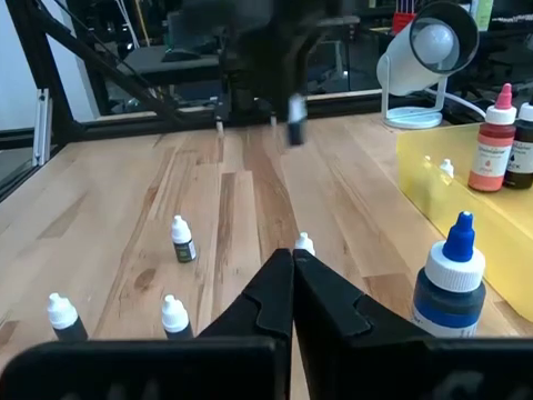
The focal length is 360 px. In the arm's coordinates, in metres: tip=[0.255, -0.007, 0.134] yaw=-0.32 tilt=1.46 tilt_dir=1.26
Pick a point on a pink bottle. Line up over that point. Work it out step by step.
Pink bottle: pixel (496, 142)
Where the gripper would land: below the image
Gap right in the image ≈ 0.242 m
Gap up in the image ≈ 0.284 m
Image right, in the arm's axes = (cos(yaw), sin(yaw)) = (cos(-0.32), sin(-0.32)) = (0.949, -0.315)
Image up, in the arm's axes = (-sin(yaw), cos(yaw)) = (0.315, 0.949)
Move = gap right × image right + gap up × image up = 0.242 × (0.949, -0.315) + 0.284 × (0.315, 0.949) = (0.319, 0.193) m
Target = tip + move = (0.255, -0.007) + (0.319, 0.193) = (0.574, 0.186) m
Distance to move = √(0.319² + 0.193²) = 0.373 m
Lined up before the move (within 0.02 m)? 0.373 ≥ 0.02, so no
